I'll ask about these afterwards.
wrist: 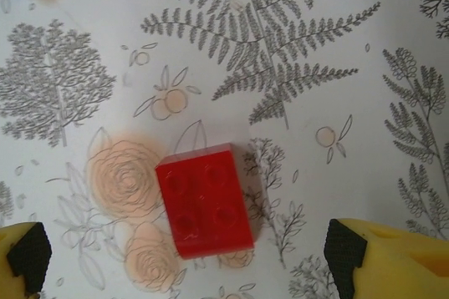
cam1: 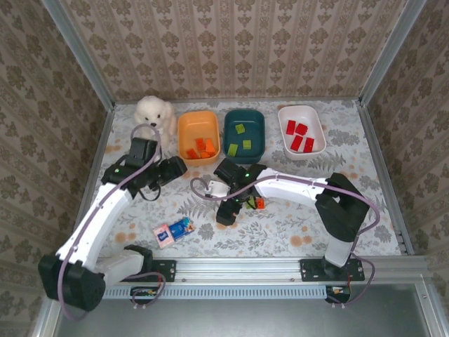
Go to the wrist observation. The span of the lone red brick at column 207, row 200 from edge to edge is 3.1 cm.
